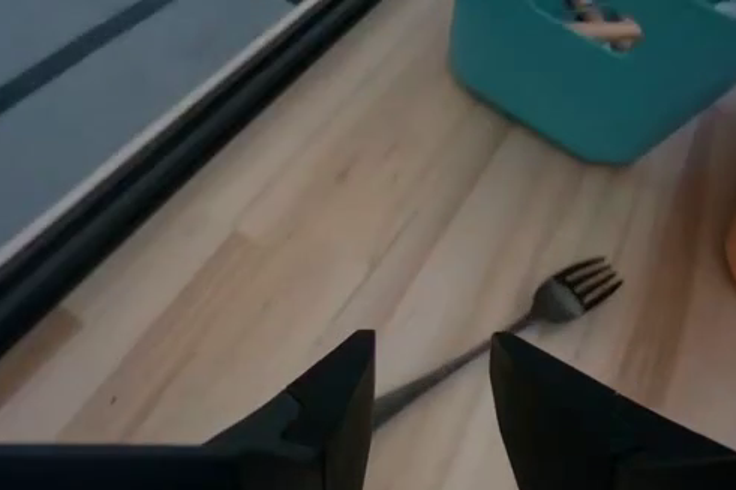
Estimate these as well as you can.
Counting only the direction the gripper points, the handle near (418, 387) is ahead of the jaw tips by 10.1cm.
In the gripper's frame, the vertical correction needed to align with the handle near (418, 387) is 7.3cm down.
